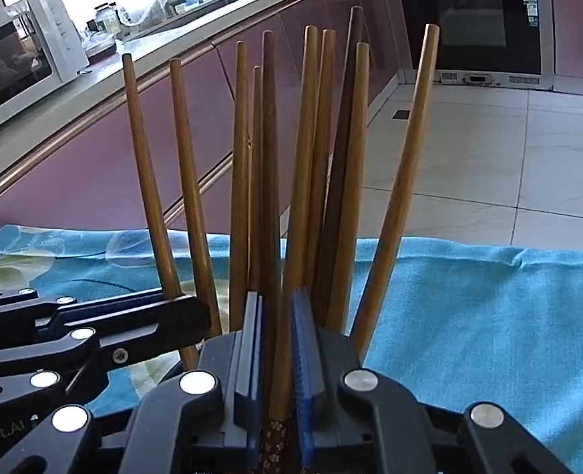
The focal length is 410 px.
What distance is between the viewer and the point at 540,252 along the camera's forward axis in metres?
0.265

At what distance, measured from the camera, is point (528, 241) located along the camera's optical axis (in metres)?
1.187

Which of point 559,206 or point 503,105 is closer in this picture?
point 559,206

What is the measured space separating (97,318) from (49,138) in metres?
0.742

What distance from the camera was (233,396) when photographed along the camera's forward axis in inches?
3.22

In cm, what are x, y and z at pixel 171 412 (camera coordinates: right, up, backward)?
(-2.3, -3.4, -7.1)

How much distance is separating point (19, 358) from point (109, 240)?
1.144 ft

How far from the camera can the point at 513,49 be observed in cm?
177.5

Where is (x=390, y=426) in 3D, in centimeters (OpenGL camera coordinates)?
(1.8, -3.5, -6.9)

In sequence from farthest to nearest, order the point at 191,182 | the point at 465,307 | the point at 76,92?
the point at 76,92 → the point at 465,307 → the point at 191,182

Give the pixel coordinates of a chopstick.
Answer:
(298, 209)

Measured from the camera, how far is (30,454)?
55mm

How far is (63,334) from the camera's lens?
12.1 cm

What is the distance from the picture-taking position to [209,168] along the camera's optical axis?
1.099 m

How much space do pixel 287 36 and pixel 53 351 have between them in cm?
139.5

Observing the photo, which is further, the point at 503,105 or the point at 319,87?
the point at 503,105

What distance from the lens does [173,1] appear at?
1.386m

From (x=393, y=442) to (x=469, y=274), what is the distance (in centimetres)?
22.8
